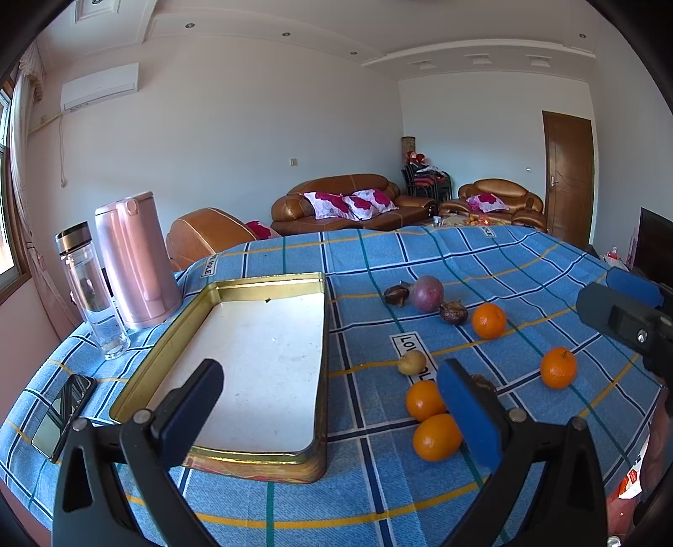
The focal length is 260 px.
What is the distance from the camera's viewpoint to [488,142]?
9.904 feet

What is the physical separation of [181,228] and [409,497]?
1694 mm

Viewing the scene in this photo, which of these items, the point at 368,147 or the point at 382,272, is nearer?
the point at 382,272

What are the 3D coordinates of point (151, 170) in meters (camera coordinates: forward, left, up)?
(1.753, 1.629, 1.070)

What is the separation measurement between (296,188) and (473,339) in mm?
2886

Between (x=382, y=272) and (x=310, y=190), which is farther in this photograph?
(x=310, y=190)

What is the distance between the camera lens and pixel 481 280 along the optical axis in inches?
16.29

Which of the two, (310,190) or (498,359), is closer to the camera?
(498,359)

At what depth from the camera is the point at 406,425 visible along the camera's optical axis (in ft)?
0.629

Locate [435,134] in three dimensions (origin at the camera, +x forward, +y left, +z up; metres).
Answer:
(3.584, -1.826, 2.639)

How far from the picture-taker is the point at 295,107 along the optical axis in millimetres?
2533

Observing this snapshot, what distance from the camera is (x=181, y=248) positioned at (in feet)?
5.039

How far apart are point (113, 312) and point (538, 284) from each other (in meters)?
0.742

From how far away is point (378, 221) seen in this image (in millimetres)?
2608

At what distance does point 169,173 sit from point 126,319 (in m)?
2.200

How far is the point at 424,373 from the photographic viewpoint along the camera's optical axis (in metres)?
0.246

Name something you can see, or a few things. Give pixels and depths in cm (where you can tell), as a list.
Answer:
- gold tin tray (324, 336): 24.5 cm
- phone (63, 416)
- pink kettle (134, 261): 32.7 cm
- purple round fruit (426, 293): 32.6 cm
- clear water bottle (90, 290)

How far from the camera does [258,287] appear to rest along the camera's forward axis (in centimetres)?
39.8
